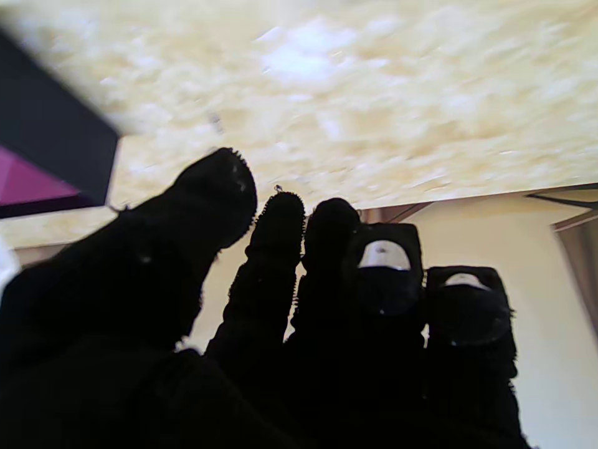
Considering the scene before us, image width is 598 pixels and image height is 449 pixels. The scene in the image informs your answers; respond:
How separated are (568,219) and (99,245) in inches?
20.51

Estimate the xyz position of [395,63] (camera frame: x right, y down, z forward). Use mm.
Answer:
(70, -116, 249)

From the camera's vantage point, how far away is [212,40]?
0.229 metres

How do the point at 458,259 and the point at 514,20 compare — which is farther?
the point at 458,259

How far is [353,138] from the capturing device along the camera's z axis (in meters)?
0.331

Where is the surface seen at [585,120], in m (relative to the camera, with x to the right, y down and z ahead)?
(0.259, -0.094, 0.308)

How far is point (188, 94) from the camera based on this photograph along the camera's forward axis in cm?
27.5

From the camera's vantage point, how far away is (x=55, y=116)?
0.823 feet

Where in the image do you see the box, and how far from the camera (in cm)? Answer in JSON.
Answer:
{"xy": [20, 119], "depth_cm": 22.3}

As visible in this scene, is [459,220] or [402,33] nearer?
[402,33]

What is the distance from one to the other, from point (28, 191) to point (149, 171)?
0.114 metres

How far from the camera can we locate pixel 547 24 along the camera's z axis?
0.219 m

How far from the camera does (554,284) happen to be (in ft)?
1.300

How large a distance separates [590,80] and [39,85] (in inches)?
16.18

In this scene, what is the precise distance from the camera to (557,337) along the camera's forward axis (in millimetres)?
371

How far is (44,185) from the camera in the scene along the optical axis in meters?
0.308

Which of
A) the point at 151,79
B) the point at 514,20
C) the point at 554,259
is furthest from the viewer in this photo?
the point at 554,259

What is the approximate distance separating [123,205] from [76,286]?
462 mm
